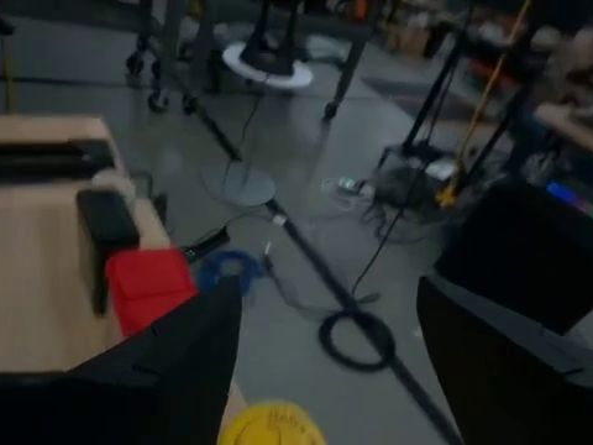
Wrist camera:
The surface at (x=26, y=82) and the surface at (x=247, y=61): which of them is farther from the lens? Answer in JSON. -> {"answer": "surface at (x=26, y=82)"}
Which is closer to where the photo was taken from, the surface at (x=512, y=78) or the surface at (x=182, y=69)? Answer in JSON. -> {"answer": "surface at (x=512, y=78)"}
How far away from the viewer does the surface at (x=360, y=111) sit in feet? Answer in JSON. -> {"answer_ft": 11}
Along the viewing direction, how far away is the surface at (x=363, y=174) in feet? Answer in JSON. -> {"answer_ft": 9}
